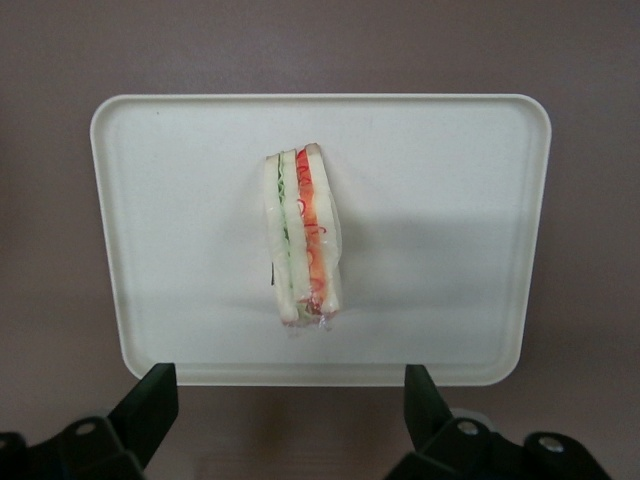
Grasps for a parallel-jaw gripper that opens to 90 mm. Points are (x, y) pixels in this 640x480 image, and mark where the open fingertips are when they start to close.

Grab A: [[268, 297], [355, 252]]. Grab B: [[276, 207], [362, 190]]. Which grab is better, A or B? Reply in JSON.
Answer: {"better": "A", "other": "finger_hits_object"}

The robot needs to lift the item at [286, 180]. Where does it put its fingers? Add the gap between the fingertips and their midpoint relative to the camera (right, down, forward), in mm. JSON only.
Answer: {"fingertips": [[260, 247], [347, 228]], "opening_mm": 67, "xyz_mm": [-14, -5, 292]}

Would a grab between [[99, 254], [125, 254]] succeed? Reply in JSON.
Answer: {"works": true}

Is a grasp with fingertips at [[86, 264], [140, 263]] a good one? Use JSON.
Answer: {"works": true}

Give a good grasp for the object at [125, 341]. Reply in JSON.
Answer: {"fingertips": [[97, 250], [126, 249]]}

